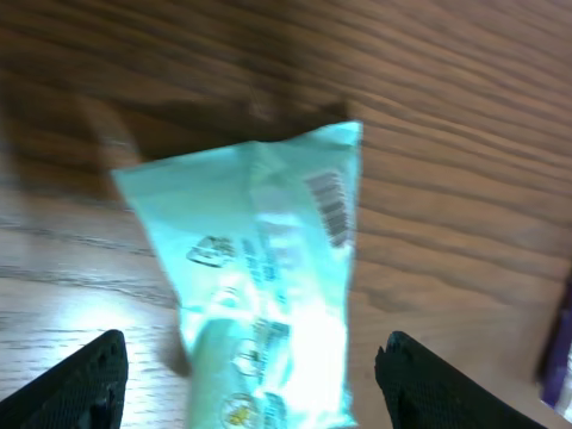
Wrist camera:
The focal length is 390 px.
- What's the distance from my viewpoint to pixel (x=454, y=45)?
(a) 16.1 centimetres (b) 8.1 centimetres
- (a) 16.1 centimetres
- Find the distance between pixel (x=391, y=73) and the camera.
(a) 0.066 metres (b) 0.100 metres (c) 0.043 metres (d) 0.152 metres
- (d) 0.152 metres
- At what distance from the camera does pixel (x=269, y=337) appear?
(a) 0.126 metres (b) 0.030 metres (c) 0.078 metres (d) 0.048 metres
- (a) 0.126 metres
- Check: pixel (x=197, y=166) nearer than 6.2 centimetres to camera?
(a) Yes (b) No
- (b) No
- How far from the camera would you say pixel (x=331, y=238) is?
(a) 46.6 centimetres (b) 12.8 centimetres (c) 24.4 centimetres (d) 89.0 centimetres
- (b) 12.8 centimetres
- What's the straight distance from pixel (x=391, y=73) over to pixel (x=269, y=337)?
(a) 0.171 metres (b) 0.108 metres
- (b) 0.108 metres
